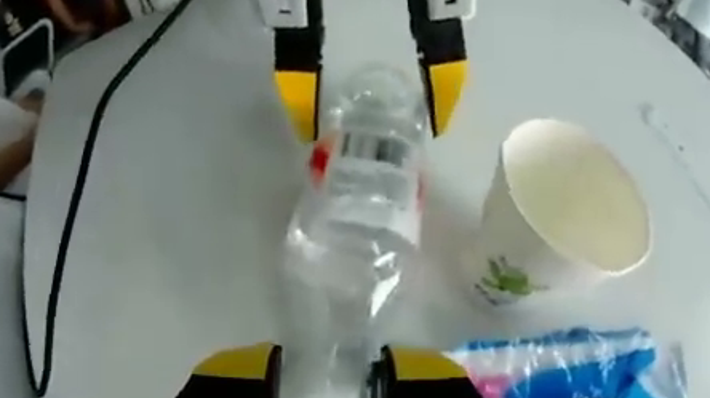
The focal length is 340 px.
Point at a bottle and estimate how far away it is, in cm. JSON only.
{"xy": [355, 227], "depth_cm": 12.4}
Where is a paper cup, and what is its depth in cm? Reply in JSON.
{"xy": [582, 230], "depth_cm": 11.6}
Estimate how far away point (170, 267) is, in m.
0.170
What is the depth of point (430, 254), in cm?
17.1
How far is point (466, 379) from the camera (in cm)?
7.6
